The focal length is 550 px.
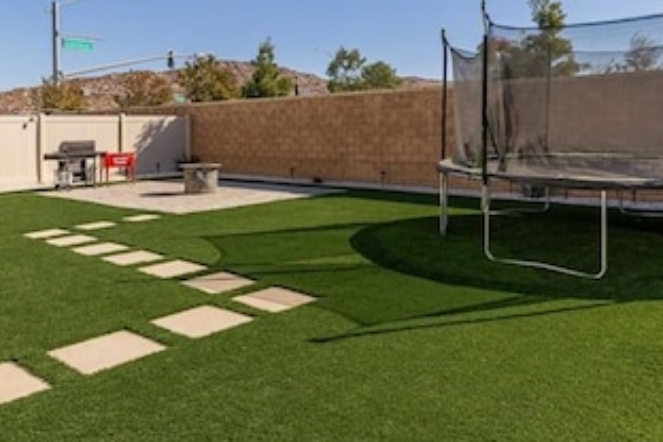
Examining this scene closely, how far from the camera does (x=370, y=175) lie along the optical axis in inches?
469

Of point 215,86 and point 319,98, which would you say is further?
point 215,86

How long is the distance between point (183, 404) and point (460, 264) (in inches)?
125

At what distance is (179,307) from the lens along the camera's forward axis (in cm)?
394

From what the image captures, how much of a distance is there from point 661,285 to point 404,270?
193 centimetres

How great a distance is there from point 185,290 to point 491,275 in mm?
2480

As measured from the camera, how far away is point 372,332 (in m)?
3.50

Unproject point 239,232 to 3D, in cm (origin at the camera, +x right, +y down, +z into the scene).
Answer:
(-115, 10, 674)

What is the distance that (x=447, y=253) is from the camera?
5.54 meters

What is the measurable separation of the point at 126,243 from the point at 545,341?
4.44 meters

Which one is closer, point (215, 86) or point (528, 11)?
point (528, 11)

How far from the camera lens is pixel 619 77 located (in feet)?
19.7

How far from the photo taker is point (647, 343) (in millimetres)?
3397

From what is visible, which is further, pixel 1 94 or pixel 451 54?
pixel 1 94

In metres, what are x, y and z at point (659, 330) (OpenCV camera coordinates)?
(1.94, 0.61, 3.61)

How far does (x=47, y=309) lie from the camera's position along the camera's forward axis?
12.6 feet

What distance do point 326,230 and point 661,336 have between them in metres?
3.95

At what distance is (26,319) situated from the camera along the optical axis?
3.63 meters

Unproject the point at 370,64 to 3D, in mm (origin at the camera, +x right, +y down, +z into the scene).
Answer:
(2451, -10222, 34765)

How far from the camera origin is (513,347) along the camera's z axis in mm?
3288

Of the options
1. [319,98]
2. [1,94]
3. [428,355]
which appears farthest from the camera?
[1,94]

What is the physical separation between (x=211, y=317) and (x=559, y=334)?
2.14 m

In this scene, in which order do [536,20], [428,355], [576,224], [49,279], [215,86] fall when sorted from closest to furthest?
1. [428,355]
2. [49,279]
3. [576,224]
4. [536,20]
5. [215,86]
